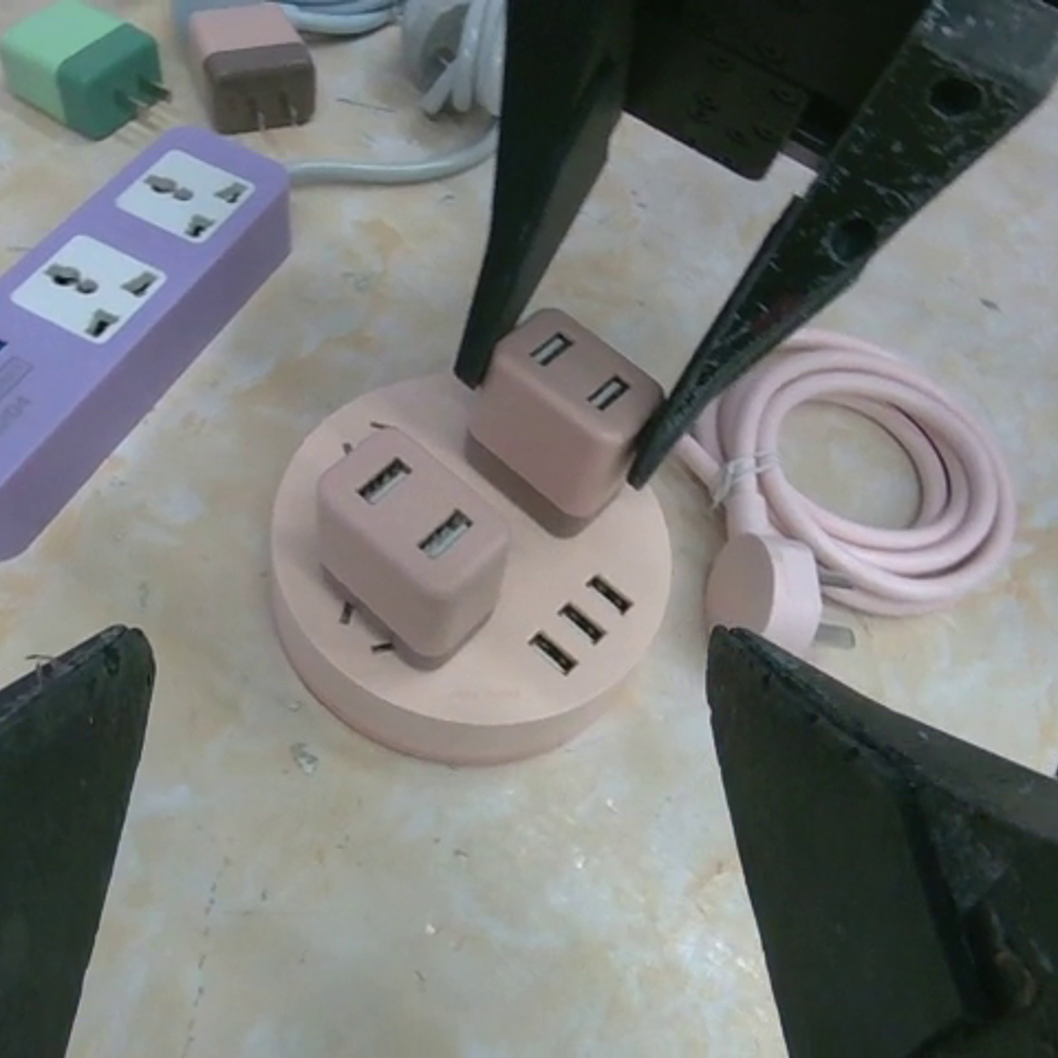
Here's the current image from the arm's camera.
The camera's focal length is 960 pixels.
Measured lengthwise in real life, which is shorter, the socket at [49, 364] or the plug at [413, 534]?
(A) the socket (B) the plug
Answer: (B) the plug
choose one, left or right: which side of the plug at [413, 534] is the socket at [49, 364] on in the picture?
(A) right (B) left
Answer: (B) left
The socket at [49, 364] won't move. To reach it, does the plug at [413, 534] go up or down in the image?
(A) up (B) down
Answer: (A) up
